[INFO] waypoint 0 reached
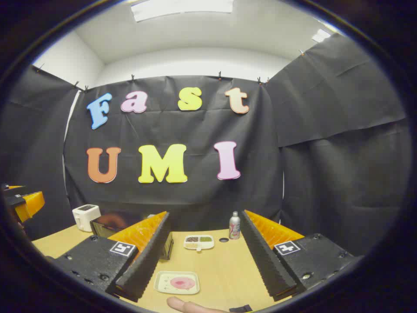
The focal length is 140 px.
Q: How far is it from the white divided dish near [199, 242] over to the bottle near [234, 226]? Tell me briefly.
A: 22.0 centimetres
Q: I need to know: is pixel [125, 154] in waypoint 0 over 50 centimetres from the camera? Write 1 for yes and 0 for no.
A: 1
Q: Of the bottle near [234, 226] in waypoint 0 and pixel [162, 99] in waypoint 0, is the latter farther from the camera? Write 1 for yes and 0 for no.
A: 1
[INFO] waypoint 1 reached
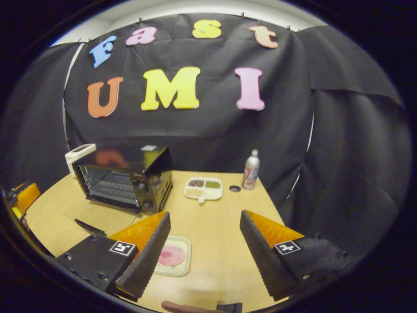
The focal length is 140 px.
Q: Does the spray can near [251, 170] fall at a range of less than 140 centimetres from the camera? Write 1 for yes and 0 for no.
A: 1
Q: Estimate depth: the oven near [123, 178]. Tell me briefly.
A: 56.4 centimetres or so.
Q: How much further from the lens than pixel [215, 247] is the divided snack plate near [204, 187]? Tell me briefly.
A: Around 29.7 centimetres, I think.
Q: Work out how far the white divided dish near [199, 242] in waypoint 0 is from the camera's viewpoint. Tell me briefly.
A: It's about 63.5 centimetres away.
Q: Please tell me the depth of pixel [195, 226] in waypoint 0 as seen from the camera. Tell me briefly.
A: 91.7 centimetres, roughly.
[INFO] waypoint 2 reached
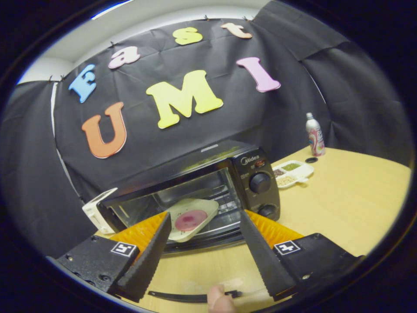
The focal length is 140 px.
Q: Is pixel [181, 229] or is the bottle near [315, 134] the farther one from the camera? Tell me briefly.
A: The bottle near [315, 134] is farther.
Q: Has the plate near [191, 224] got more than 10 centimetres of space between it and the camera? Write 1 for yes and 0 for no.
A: 1
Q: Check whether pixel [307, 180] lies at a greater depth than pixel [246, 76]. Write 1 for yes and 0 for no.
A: 0
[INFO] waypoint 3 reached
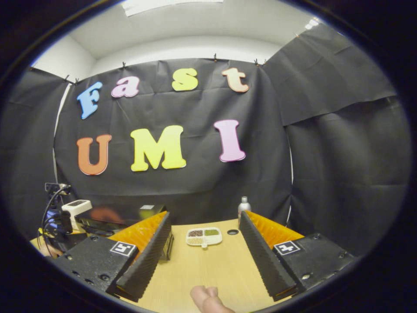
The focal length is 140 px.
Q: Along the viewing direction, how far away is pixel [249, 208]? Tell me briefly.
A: About 60.8 centimetres from the camera.
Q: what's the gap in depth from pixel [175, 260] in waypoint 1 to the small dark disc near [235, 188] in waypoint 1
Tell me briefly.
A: Roughly 37.3 centimetres farther from the camera.
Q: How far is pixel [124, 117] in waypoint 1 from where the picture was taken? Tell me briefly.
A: Close to 75.2 centimetres.
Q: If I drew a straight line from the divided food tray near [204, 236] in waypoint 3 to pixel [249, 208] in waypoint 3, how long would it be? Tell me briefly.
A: roughly 26.3 centimetres
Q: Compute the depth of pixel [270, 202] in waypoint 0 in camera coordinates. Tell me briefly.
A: Close to 101.2 centimetres.
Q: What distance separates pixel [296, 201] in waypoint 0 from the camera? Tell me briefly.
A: Depth: 82.9 centimetres.
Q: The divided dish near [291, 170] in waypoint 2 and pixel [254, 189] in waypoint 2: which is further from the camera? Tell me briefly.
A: the divided dish near [291, 170] in waypoint 2
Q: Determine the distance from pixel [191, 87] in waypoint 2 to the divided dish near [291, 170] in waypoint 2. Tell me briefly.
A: Approximately 68.2 centimetres.
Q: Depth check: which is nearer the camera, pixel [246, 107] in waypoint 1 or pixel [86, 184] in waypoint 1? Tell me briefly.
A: Closer: pixel [86, 184] in waypoint 1
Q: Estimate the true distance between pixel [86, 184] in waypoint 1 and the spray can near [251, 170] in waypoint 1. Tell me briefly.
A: Roughly 70.9 centimetres.
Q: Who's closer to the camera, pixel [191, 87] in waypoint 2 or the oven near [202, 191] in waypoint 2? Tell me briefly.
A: That's the oven near [202, 191] in waypoint 2.
